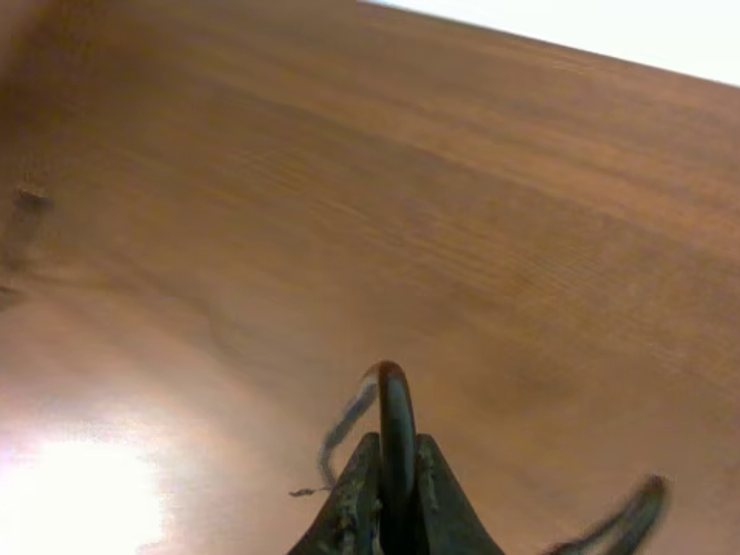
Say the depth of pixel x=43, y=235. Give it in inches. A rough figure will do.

~26 inches

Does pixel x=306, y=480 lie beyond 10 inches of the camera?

yes

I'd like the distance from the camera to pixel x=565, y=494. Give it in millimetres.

~370 millimetres

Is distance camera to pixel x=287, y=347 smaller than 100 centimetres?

yes

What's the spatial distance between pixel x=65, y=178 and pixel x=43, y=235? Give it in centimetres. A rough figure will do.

~8 centimetres

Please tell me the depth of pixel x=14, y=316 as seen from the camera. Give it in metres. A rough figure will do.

~0.62 metres

